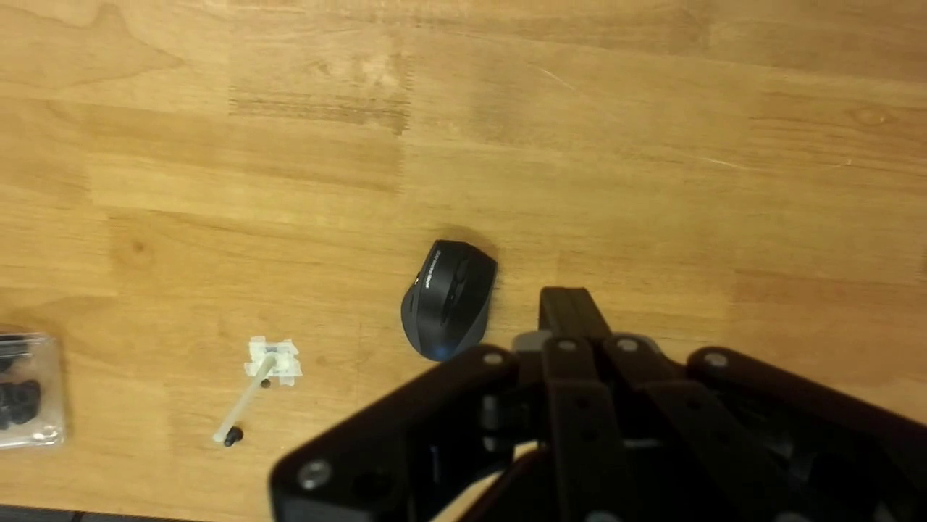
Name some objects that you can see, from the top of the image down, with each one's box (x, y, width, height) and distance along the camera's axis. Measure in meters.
- black computer mouse: [401, 240, 97, 121]; 0.409 m
- clear plastic container: [0, 333, 65, 116]; 0.467 m
- white adhesive mount: [244, 336, 59, 50]; 0.462 m

